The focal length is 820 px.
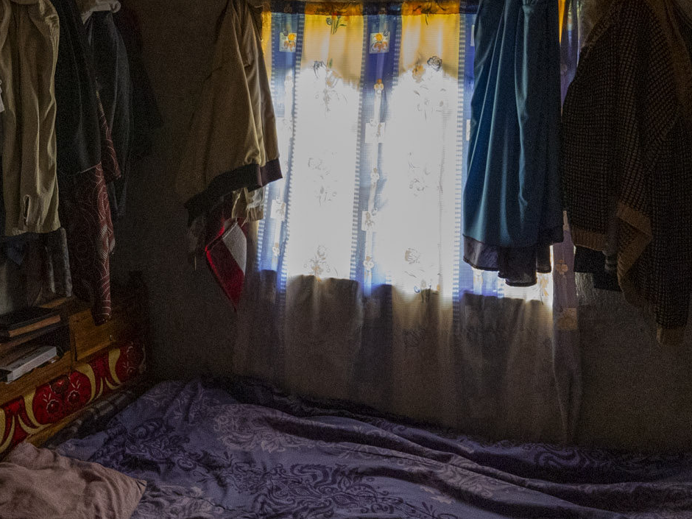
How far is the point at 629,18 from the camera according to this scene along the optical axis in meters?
2.39

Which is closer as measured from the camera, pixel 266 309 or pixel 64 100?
pixel 64 100

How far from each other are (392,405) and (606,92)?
1.25 m

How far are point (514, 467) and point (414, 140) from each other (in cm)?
103

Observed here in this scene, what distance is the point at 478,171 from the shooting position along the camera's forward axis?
258 centimetres

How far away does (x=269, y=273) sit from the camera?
2.99 meters

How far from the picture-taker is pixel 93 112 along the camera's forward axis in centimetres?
244

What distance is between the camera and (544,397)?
2756 mm

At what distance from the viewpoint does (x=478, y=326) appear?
278 centimetres

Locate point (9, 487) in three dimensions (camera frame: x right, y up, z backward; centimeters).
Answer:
(-90, -60, -217)

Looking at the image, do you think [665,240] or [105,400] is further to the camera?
[105,400]

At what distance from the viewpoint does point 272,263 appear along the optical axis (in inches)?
117

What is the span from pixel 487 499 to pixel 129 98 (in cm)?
167

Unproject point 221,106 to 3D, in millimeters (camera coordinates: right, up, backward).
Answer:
(-433, 529, -2772)

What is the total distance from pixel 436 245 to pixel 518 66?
63cm

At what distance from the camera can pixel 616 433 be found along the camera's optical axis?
277 cm

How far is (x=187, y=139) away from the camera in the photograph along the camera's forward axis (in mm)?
2841

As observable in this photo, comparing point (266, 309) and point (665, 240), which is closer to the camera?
point (665, 240)

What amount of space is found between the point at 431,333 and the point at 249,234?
0.72m

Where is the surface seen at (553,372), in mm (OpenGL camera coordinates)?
(624, -336, -2715)

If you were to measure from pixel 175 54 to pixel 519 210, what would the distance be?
141cm
